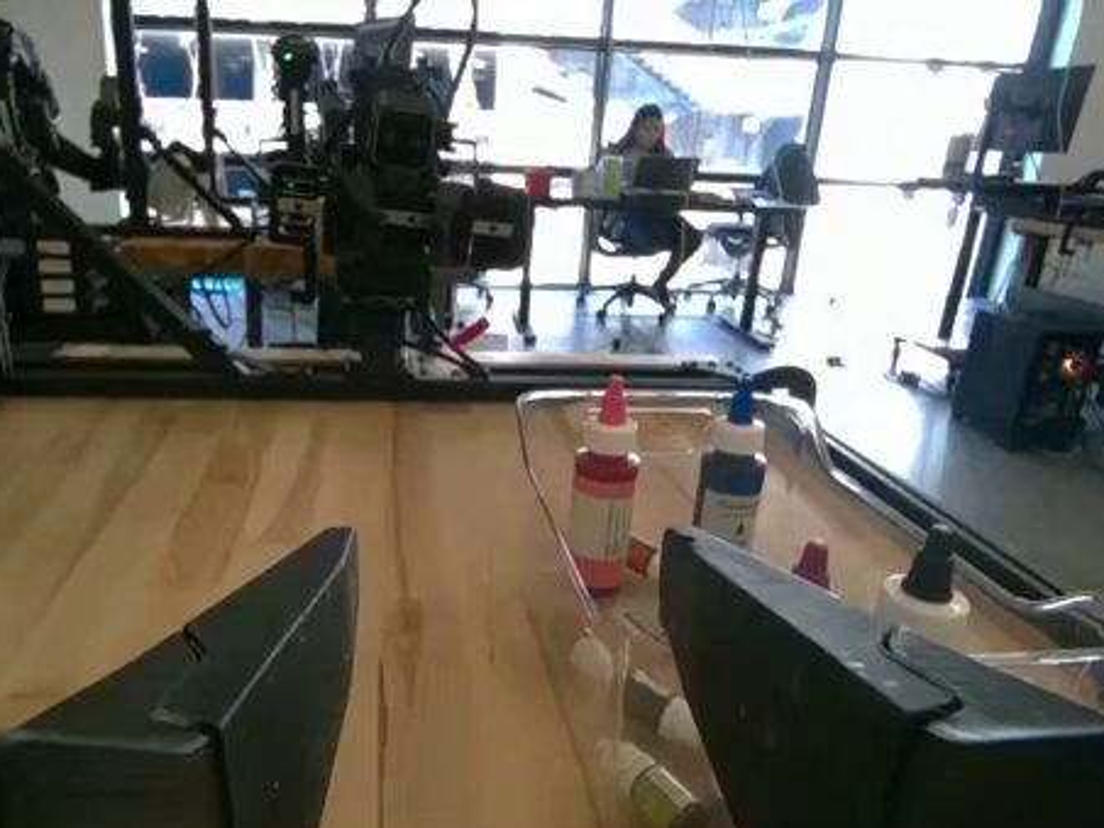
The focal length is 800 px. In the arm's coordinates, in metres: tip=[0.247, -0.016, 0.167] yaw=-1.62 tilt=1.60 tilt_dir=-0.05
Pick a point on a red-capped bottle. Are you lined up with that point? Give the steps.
Red-capped bottle: pixel (604, 489)
Going straight down, the gripper lands: below the image
Offset right in the image ≈ 0.069 m
Offset up in the image ≈ 0.295 m
Image right, in the arm's axes = (cos(yaw), sin(yaw)) = (cos(-1.62), sin(-1.62)) = (-0.049, -0.999)
Image up, in the arm's axes = (-sin(yaw), cos(yaw)) = (0.999, -0.049)
Move = offset right × image right + offset up × image up = 0.069 × (-0.049, -0.999) + 0.295 × (0.999, -0.049) = (0.291, -0.083) m
Goal = tip + move = (0.247, -0.016) + (0.291, -0.083) = (0.538, -0.099) m
Length of the move = √(0.291² + (-0.083)²) = 0.303 m
Lined up (within 0.02 m)? 0.303 ≥ 0.02, so no
